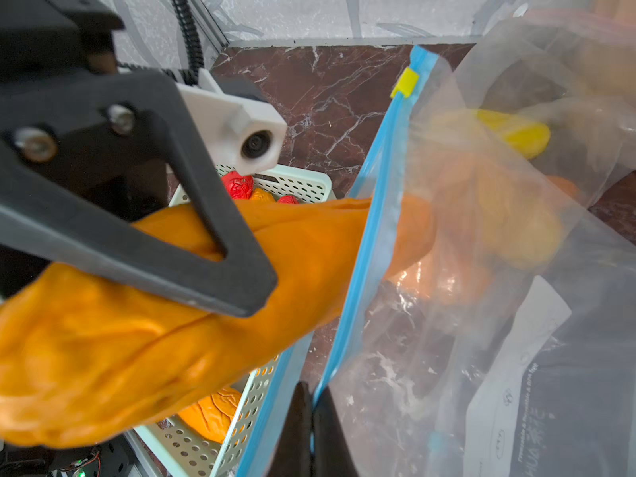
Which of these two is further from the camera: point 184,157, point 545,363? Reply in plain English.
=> It's point 545,363.
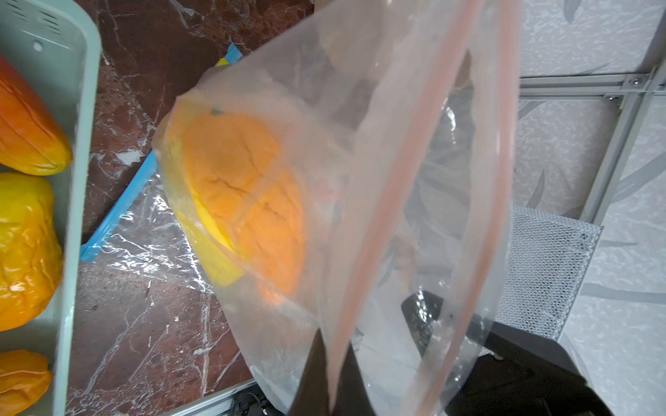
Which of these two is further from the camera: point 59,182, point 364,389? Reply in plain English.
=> It's point 59,182.
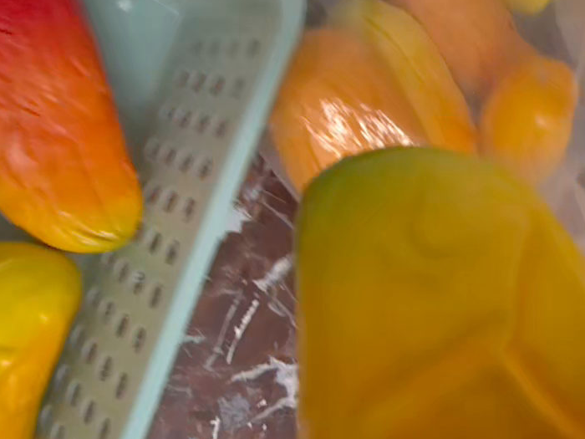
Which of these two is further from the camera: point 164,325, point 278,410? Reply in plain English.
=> It's point 278,410.
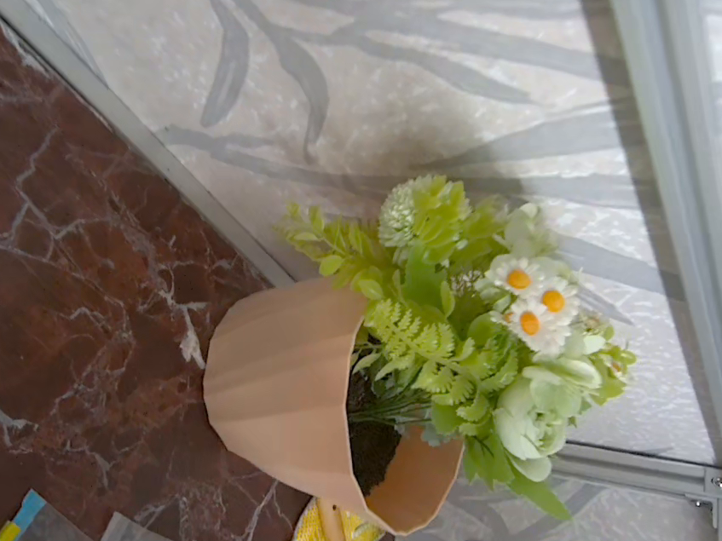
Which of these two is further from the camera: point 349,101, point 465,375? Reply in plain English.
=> It's point 349,101.
